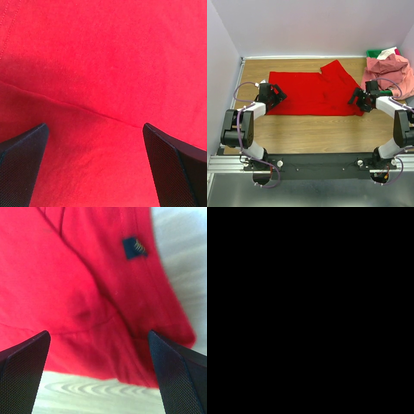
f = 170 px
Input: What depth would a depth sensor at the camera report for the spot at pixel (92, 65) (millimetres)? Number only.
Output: 166
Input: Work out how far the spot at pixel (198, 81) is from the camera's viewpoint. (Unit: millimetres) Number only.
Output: 264
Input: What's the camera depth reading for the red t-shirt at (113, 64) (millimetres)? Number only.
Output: 178
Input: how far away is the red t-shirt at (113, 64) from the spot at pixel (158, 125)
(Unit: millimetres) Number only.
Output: 110
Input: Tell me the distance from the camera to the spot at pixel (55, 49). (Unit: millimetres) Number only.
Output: 146
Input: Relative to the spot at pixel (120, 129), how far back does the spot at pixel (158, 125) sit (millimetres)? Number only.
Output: 35
